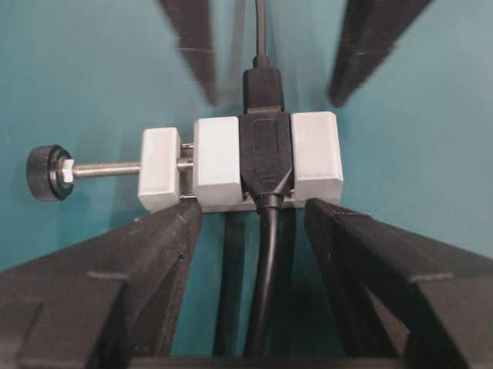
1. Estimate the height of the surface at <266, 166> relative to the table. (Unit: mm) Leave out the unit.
23
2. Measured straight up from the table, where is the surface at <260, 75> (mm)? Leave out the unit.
20
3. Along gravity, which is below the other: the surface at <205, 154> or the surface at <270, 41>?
surface at <270, 41>
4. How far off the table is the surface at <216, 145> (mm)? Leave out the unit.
23
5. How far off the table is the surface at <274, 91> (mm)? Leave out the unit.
20
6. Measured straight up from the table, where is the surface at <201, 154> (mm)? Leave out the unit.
23
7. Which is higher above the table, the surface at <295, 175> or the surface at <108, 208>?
surface at <295, 175>
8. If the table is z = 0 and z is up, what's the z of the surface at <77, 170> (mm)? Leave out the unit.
18
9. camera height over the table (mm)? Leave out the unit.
160
